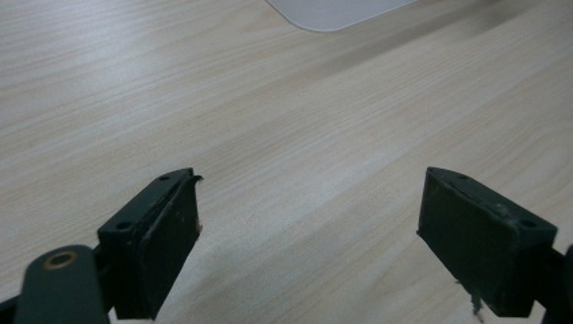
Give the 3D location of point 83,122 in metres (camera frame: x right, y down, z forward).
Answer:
(-0.105, -0.020, 0.150)

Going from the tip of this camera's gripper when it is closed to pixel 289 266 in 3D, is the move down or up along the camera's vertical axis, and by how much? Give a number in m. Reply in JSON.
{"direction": "down", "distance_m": 0.037}

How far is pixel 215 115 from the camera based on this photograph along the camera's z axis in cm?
16.1

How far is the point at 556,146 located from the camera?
0.569ft

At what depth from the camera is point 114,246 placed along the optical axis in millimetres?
59

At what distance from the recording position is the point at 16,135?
14.2 centimetres

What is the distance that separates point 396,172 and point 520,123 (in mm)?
99

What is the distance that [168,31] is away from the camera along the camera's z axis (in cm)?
19.7

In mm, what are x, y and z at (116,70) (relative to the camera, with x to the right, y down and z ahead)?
(-100, -54, 173)

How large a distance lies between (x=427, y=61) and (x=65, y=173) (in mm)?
229

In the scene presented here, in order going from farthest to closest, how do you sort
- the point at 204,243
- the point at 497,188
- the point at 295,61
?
the point at 295,61, the point at 497,188, the point at 204,243

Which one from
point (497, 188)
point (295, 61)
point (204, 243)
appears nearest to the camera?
point (204, 243)

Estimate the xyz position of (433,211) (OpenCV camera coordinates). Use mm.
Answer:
(40, 14, 79)

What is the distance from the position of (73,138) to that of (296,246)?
0.399ft

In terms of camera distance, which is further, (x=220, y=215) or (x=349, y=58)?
(x=349, y=58)

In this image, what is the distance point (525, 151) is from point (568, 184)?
0.025m

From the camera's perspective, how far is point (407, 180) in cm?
15.0

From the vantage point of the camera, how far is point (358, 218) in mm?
136

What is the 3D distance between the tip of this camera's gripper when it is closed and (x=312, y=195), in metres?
0.030

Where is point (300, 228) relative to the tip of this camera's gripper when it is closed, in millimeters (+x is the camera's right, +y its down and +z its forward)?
(-4, 23, 18)

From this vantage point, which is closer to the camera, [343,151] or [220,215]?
[220,215]

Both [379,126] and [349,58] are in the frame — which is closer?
[379,126]

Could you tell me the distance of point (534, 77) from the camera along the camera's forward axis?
20.9 cm

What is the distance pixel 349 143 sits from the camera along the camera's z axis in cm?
16.0

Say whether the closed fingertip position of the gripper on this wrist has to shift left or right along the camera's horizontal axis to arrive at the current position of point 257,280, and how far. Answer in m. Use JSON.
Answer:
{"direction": "left", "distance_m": 0.022}

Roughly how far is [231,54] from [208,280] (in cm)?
13.9

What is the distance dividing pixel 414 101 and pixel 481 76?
66 millimetres
